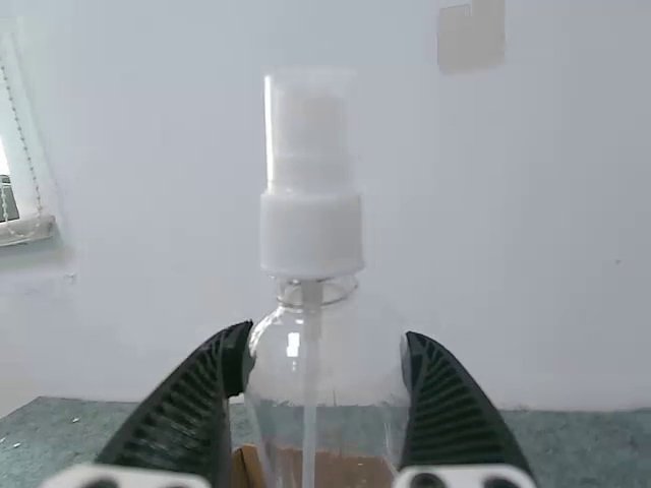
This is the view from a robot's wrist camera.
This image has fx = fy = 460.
Depth reading at the bottle at column 304, row 397? -> 105 millimeters
Depth reading at point column 473, row 340? -> 507 millimeters
Depth reading at point column 462, row 195? -> 480 millimeters
Depth reading at point column 323, row 140? -> 93 millimeters
Depth reading at point column 566, row 79? -> 428 millimeters
